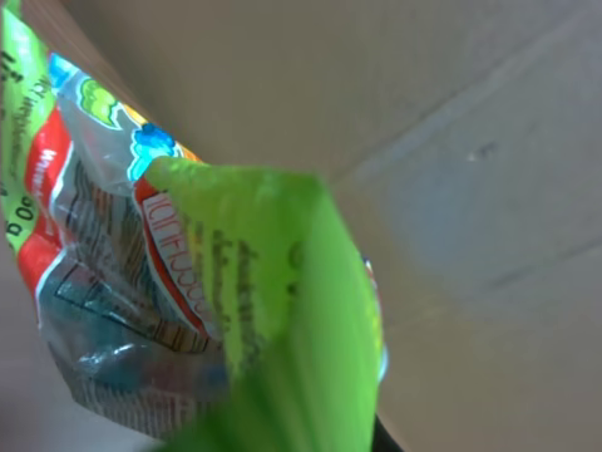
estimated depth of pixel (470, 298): 13.6 in
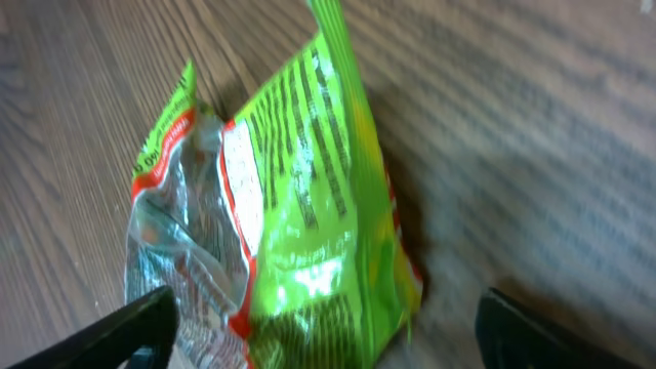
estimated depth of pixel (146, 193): 5.8 in
